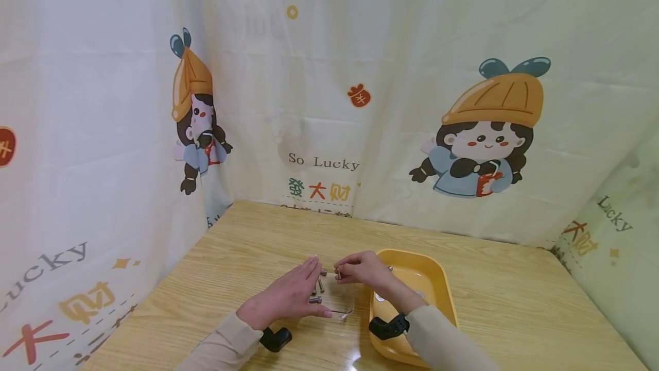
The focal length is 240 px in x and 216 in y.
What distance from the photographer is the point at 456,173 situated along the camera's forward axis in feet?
2.046

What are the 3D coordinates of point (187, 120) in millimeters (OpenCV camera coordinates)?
(-298, -151, 496)

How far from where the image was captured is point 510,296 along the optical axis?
55.8cm

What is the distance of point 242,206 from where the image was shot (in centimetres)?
79.6

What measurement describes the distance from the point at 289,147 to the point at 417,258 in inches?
18.47

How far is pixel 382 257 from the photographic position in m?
0.574

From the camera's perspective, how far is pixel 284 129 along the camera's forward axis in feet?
2.199

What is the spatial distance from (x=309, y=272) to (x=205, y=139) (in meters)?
0.469

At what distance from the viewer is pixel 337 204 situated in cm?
76.9

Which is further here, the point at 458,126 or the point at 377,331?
the point at 458,126

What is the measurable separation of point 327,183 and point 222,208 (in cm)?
37.0

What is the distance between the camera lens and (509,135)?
0.561 m

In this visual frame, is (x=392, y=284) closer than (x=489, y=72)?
Yes

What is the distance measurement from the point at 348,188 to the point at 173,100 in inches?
19.43

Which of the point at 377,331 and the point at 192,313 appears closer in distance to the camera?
the point at 377,331

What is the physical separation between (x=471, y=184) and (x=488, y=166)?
0.203 ft

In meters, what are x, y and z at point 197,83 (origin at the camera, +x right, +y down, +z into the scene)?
(-0.314, -0.265, 0.559)

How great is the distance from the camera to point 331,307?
515 mm

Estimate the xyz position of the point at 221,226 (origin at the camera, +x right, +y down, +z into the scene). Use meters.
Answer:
(-0.321, 0.136, 0.699)

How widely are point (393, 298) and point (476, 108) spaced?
47.9cm

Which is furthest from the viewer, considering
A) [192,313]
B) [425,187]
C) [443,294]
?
[425,187]

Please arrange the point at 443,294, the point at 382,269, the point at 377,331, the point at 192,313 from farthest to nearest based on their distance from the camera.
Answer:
the point at 443,294, the point at 192,313, the point at 382,269, the point at 377,331

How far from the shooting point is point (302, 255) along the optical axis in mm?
626
